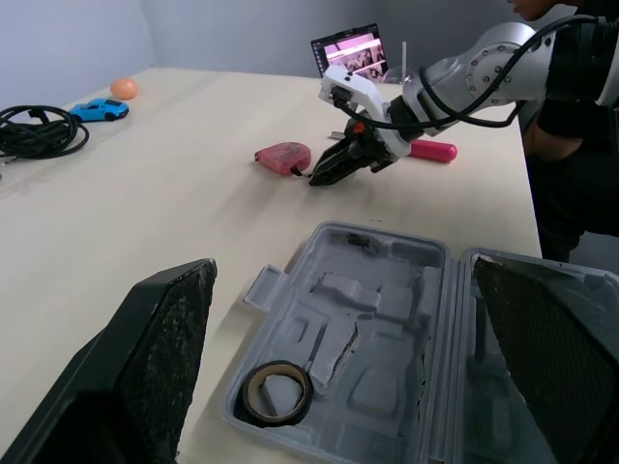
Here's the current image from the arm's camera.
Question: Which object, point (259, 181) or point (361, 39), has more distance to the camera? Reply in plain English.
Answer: Comparing how far point (259, 181) and point (361, 39) are from the camera, the farther is point (361, 39).

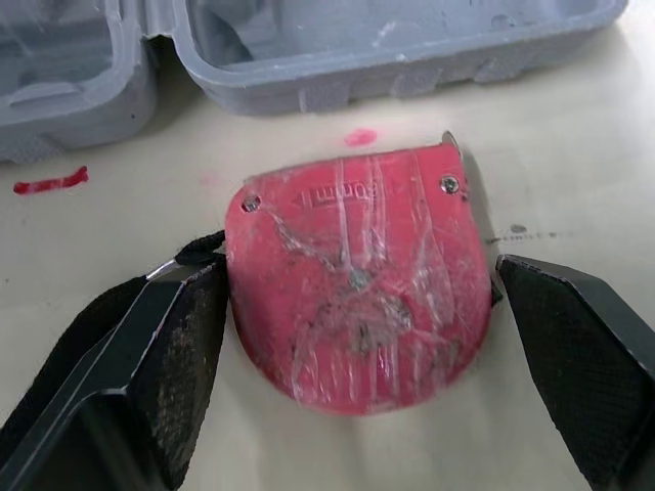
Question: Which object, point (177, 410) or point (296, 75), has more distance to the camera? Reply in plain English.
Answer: Comparing how far point (177, 410) and point (296, 75) are from the camera, the farther is point (296, 75).

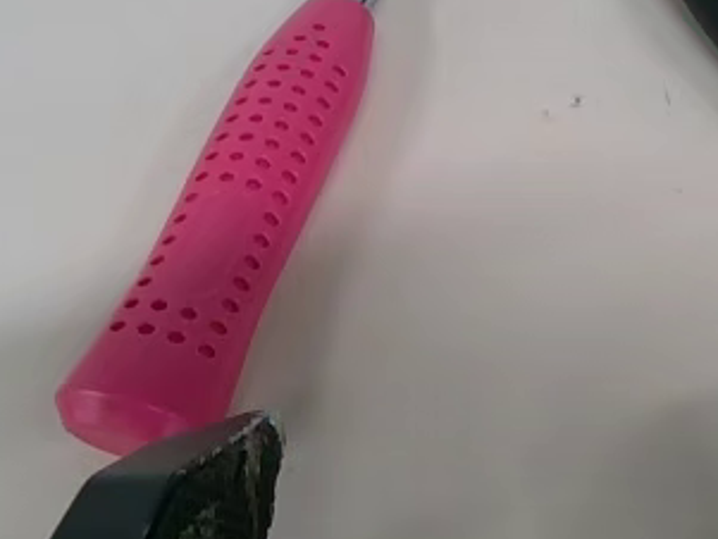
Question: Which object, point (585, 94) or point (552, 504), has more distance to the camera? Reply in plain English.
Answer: Comparing how far point (585, 94) and point (552, 504) are from the camera, the farther is point (585, 94).

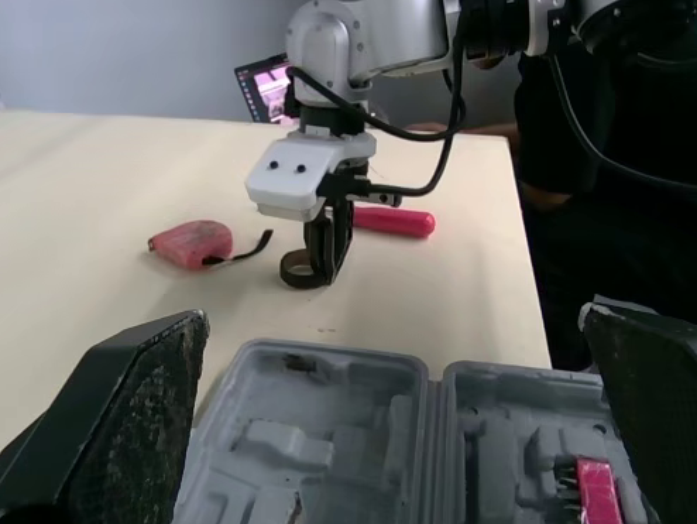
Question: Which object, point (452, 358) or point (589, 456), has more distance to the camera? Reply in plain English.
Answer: Comparing how far point (452, 358) and point (589, 456) are from the camera, the farther is point (452, 358).

